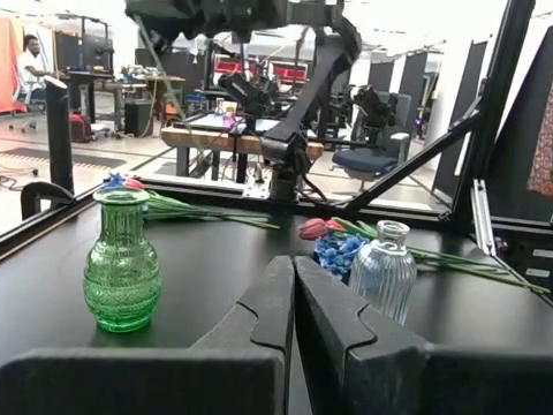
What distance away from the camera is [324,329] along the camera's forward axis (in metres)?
0.074

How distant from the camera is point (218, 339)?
0.198 ft

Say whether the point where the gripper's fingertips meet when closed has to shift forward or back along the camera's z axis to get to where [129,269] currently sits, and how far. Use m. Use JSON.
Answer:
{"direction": "forward", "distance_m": 0.234}

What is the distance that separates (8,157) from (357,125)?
12.914 feet

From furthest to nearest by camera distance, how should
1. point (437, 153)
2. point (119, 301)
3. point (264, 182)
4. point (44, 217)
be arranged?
point (264, 182) → point (437, 153) → point (44, 217) → point (119, 301)

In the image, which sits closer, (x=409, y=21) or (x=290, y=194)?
(x=290, y=194)

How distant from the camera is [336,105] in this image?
75.63 inches

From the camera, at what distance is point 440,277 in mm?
563

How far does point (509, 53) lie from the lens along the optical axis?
0.661m

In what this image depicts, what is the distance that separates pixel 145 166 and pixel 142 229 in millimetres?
4012

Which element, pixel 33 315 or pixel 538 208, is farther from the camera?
pixel 538 208

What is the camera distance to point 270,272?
9.2cm

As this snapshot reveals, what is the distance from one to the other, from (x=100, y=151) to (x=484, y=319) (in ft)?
16.292

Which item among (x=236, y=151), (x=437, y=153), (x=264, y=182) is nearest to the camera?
(x=437, y=153)

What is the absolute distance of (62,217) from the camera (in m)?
0.610

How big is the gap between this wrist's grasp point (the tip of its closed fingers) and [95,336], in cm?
32.2

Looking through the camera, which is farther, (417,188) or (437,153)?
(417,188)

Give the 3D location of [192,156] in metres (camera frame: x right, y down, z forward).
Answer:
(-0.519, -0.317, 2.296)

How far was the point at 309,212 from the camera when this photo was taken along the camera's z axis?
0.756 m

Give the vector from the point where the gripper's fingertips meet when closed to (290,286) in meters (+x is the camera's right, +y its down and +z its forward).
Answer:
(-0.003, -0.003, -0.027)

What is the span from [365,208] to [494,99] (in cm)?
30.2

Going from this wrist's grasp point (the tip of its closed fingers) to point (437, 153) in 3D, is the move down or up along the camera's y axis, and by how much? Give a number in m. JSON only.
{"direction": "up", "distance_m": 0.123}

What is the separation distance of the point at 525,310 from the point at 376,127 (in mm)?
1446

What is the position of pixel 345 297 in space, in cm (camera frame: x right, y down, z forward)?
(1.4, 1.9, 7.7)

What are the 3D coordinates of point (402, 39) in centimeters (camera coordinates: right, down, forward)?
(153.5, -204.6, 461.0)

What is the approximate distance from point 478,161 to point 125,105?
5466 mm

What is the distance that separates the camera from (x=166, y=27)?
0.475m
